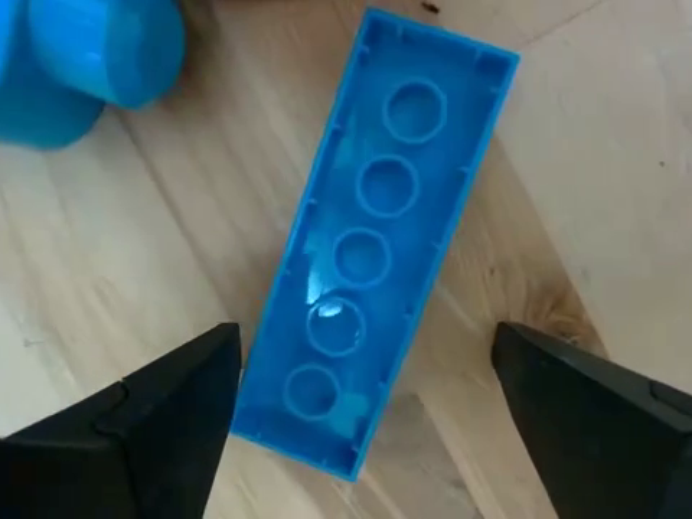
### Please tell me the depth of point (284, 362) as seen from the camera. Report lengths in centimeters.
Roughly 10.2 centimeters.

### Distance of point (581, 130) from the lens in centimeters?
Roughly 10.2 centimeters.

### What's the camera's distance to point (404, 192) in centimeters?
Roughly 9.6 centimeters.

